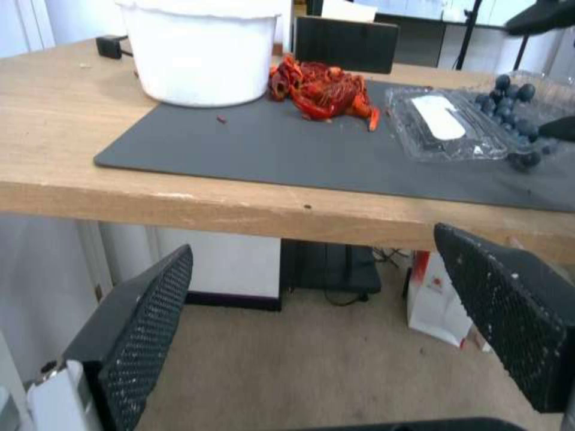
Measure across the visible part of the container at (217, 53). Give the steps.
True size ~ 18.1 cm
Edge pixels: (133, 53), (271, 53)
Apparent size = 271 - 133 = 138 px
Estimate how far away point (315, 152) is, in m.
0.31
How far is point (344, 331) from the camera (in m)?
1.12
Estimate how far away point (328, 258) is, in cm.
129.5
